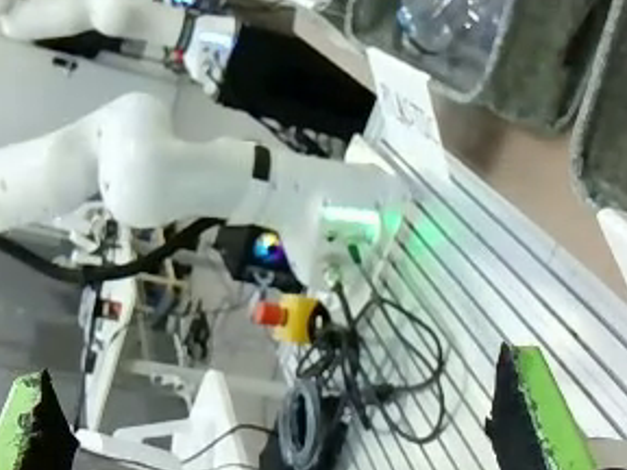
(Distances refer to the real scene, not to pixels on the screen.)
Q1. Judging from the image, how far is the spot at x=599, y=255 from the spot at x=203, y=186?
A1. 582 millimeters

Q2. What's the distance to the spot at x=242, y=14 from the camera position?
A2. 2038 millimeters

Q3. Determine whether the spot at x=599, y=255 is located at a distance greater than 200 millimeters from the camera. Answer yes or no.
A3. yes

